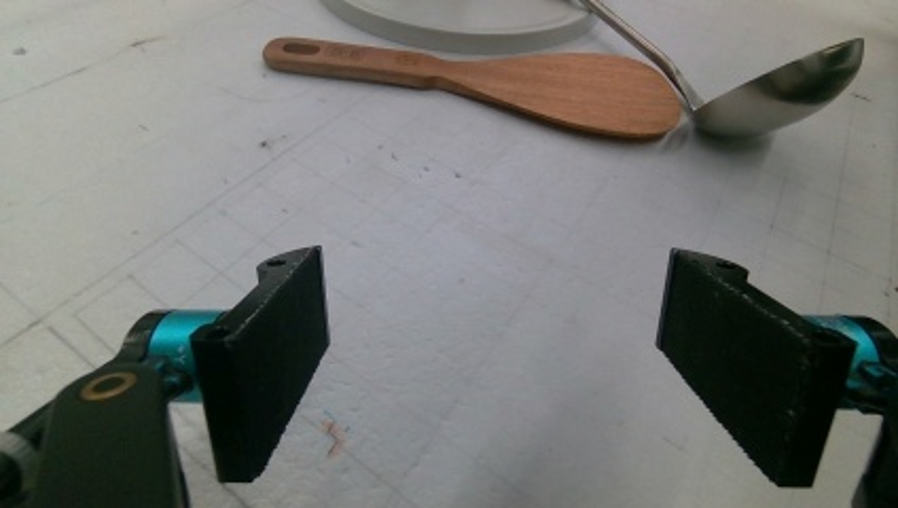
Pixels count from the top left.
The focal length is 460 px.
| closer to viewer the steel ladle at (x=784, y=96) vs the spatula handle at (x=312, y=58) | steel ladle |
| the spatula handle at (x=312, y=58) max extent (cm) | 9 |
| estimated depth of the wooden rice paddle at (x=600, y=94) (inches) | 10 |
